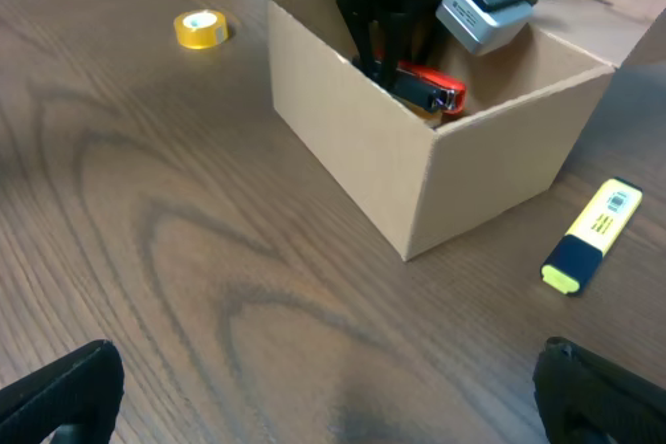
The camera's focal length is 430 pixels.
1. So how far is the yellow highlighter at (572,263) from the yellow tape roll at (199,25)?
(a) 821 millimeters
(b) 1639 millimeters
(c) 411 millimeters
(c) 411 millimeters
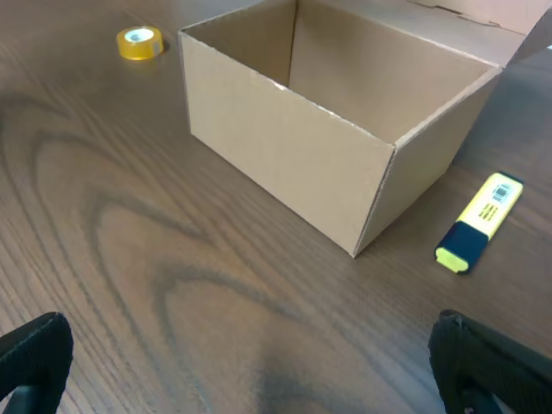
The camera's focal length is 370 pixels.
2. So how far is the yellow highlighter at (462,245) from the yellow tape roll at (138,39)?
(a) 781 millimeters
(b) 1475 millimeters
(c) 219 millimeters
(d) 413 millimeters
(d) 413 millimeters
